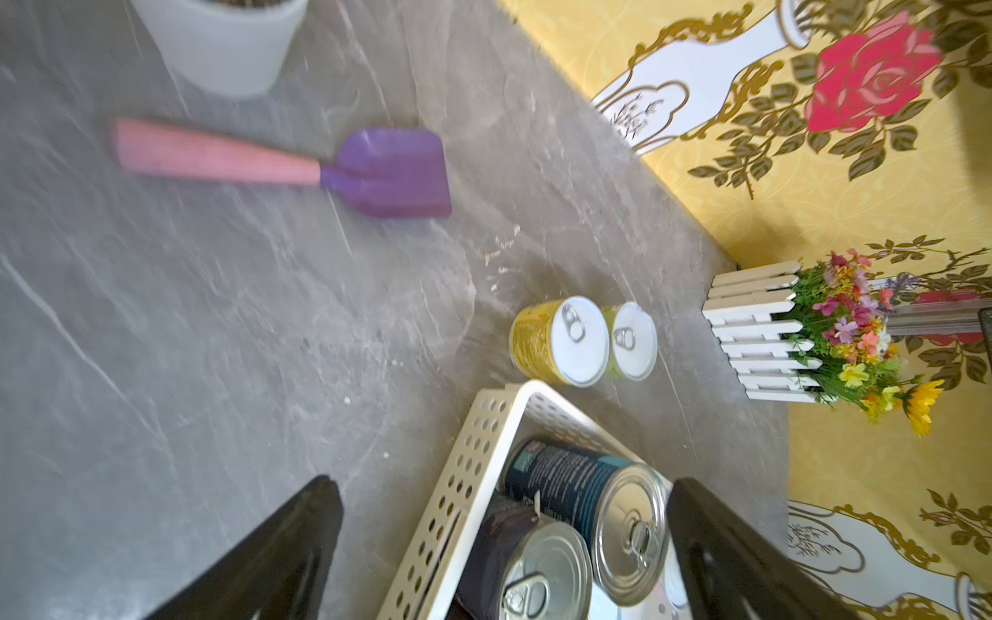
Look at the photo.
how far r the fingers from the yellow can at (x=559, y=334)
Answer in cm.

21.2 centimeters

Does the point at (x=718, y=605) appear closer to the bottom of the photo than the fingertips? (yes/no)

Yes

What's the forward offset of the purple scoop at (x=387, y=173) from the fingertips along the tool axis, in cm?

23.1 centimeters

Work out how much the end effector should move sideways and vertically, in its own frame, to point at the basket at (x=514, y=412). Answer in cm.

Right: 1.1 centimeters, then down: 8.4 centimeters

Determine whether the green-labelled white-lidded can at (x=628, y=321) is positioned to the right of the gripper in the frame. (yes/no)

Yes

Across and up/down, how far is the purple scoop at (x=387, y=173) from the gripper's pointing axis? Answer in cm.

Left: 9.0 centimeters, then up: 4.8 centimeters

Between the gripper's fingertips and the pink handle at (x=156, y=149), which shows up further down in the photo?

The gripper's fingertips

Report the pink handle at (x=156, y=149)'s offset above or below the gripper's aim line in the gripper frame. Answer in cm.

Up: 7.2 centimeters

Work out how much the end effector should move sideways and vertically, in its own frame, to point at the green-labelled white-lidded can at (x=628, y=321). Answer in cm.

Right: 13.4 centimeters, then down: 9.1 centimeters

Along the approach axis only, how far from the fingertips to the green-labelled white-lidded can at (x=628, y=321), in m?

0.247 meters

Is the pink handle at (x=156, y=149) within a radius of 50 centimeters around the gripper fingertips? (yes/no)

Yes

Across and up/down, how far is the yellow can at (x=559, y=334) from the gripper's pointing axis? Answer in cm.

Right: 5.3 centimeters, then down: 7.2 centimeters

